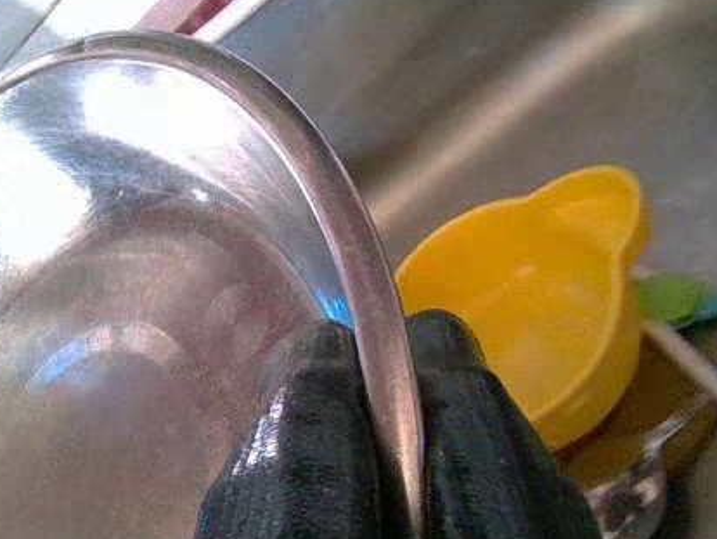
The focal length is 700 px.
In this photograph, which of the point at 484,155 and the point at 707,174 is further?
the point at 484,155

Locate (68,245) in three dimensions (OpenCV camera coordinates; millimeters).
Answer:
(-74, -6, 172)

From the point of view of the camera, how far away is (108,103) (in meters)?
0.14

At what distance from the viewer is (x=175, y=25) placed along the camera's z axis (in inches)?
14.19

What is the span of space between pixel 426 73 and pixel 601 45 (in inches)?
3.38

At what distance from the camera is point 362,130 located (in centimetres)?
37.9

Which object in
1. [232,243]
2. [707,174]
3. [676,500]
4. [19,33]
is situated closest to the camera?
[232,243]

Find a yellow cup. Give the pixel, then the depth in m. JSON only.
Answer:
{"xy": [539, 292], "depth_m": 0.268}

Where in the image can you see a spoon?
(633, 506)

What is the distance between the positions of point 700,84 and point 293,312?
0.885 ft

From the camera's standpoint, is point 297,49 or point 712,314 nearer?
point 712,314

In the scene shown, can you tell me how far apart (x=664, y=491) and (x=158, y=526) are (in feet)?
0.59

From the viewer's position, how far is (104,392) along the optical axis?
150mm

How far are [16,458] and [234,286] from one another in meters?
0.08

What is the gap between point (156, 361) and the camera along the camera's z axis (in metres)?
0.14

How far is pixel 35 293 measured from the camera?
17.6 cm

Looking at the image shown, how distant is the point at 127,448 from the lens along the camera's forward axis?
14.0cm

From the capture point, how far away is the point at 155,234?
15.4cm

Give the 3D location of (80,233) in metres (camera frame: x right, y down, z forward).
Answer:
(-0.070, -0.009, 0.169)
